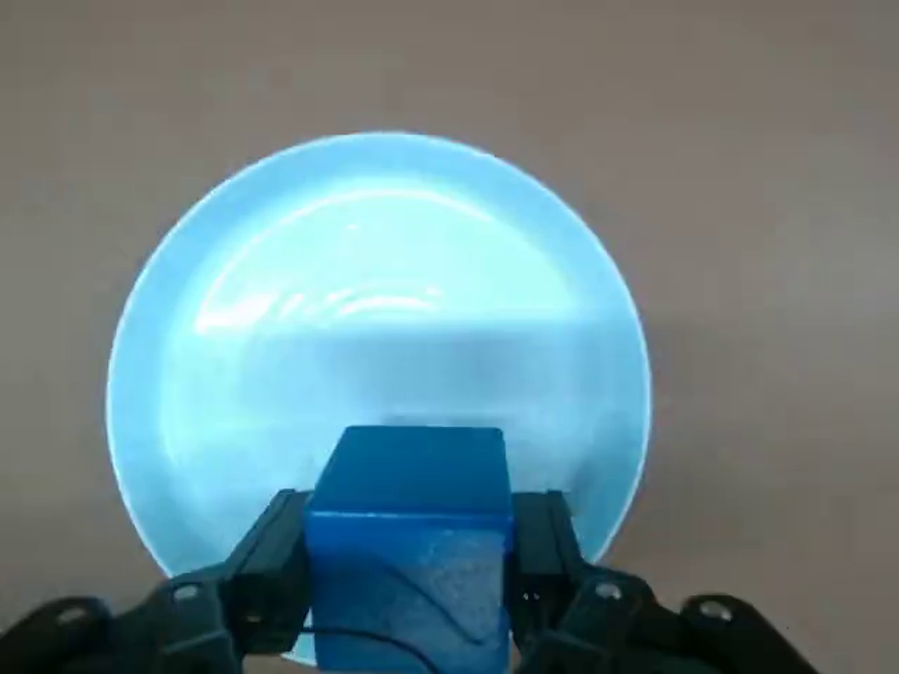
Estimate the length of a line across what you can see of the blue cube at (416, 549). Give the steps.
Real size: about 4.4 cm
Edge pixels: (308, 549), (507, 549)
Size in the image = 507 - 308 = 199 px
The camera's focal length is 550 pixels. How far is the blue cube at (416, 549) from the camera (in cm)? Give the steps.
Depth = focal length * real size / size in the image = 550 * 4.4 / 199 = 12.2 cm
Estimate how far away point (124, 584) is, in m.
0.196
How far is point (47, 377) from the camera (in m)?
0.192
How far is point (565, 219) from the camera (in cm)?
19.8
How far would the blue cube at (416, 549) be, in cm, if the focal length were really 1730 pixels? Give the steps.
Depth = focal length * real size / size in the image = 1730 * 4.4 / 199 = 38.3 cm
